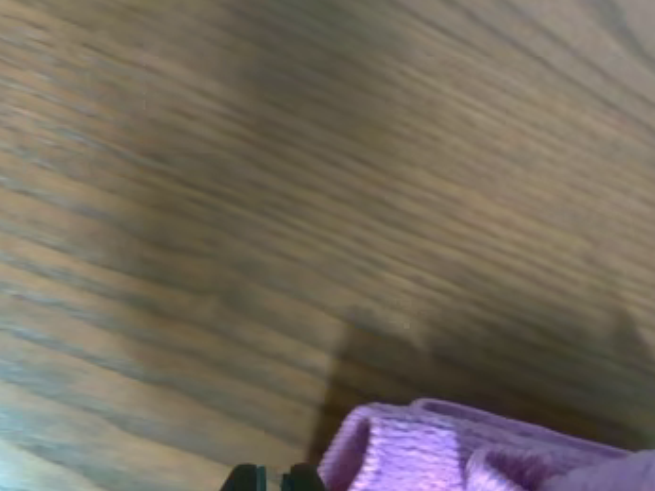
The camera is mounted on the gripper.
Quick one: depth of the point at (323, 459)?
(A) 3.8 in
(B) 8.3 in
B
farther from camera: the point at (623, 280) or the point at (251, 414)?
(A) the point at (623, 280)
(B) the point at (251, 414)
A
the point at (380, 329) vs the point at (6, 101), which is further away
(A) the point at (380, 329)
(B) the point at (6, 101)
A
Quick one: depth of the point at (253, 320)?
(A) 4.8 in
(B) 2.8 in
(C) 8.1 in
C
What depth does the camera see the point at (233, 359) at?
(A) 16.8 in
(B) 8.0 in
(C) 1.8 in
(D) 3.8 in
B
